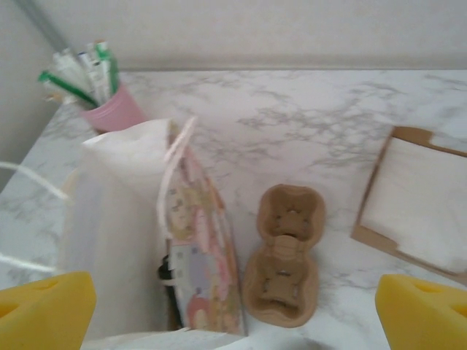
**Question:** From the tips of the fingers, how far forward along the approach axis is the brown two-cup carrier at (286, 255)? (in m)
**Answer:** 0.271 metres

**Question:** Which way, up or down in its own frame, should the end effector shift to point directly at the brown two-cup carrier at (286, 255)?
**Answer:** down

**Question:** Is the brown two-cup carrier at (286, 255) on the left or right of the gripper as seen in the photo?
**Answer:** right

